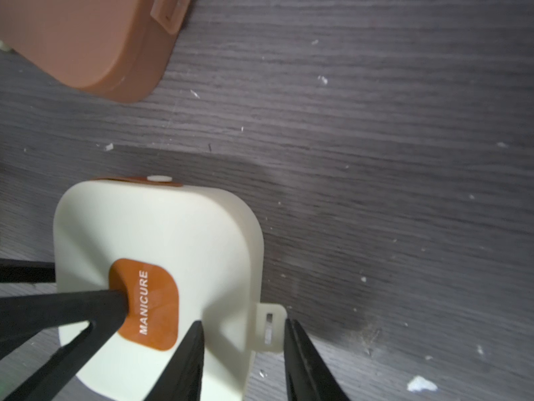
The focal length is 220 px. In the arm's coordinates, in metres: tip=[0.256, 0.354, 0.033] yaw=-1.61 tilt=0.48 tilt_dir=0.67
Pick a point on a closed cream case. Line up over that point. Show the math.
Closed cream case: at (165, 225)
Where the gripper would land: (254, 329)
Gap right in the image ≈ -0.036 m
Gap up in the image ≈ 0.041 m
Image right, in the arm's axes = (cos(yaw), sin(yaw)) = (cos(-1.61), sin(-1.61)) = (-0.039, -0.999)
Image up, in the arm's axes = (-sin(yaw), cos(yaw)) = (0.999, -0.039)
Move = gap right * image right + gap up * image up = -0.036 * (-0.039, -0.999) + 0.041 * (0.999, -0.039) = (0.042, 0.034) m
New position = tip + move = (0.256, 0.354) + (0.042, 0.034) = (0.298, 0.388) m
Distance to move = sqrt(0.042^2 + 0.034^2) = 0.054 m
Lined up to begin with (within 0.02 m)? 0.054 >= 0.02, so no
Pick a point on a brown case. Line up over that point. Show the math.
Brown case: at (79, 44)
Where the gripper would land: (254, 329)
Gap right in the image ≈ -0.073 m
Gap up in the image ≈ 0.110 m
Image right, in the arm's axes = (cos(yaw), sin(yaw)) = (cos(-1.61), sin(-1.61)) = (-0.039, -0.999)
Image up, in the arm's axes = (-sin(yaw), cos(yaw)) = (0.999, -0.039)
Move = gap right * image right + gap up * image up = -0.073 * (-0.039, -0.999) + 0.110 * (0.999, -0.039) = (0.113, 0.069) m
New position = tip + move = (0.256, 0.354) + (0.113, 0.069) = (0.369, 0.423) m
Distance to move = sqrt(0.113^2 + 0.069^2) = 0.132 m
Lined up to begin with (within 0.02 m)? 0.132 >= 0.02, so no
